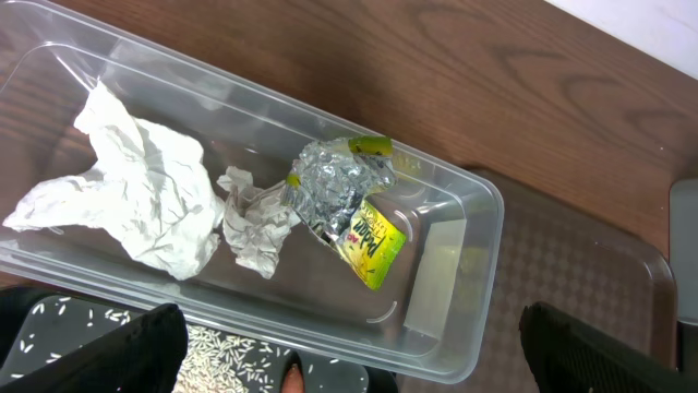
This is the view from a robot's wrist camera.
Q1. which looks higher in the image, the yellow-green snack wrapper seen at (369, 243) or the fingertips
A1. the yellow-green snack wrapper seen at (369, 243)

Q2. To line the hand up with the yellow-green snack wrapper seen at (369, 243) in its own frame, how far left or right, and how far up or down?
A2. right by 0.015 meters, down by 0.093 meters

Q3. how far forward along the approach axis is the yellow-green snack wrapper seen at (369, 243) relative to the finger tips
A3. 0.177 meters

